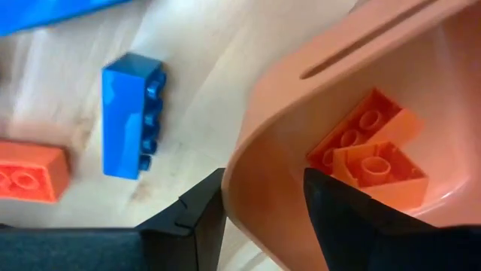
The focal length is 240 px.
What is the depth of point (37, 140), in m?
0.163
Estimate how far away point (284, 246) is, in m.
0.113
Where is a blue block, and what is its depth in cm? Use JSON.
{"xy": [134, 75], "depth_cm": 11.3}
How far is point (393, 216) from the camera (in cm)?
6.3
